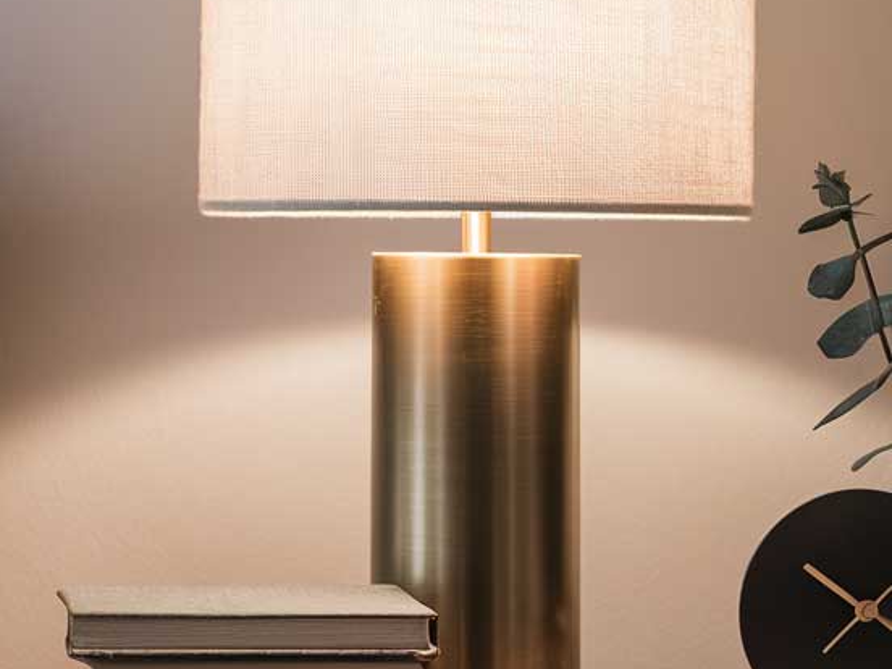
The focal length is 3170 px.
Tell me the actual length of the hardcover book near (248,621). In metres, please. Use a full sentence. At its longest, the hardcover book near (248,621) measures roughly 0.19 meters.
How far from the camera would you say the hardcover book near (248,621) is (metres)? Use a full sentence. The estimated depth of the hardcover book near (248,621) from the camera is 1.63 meters.
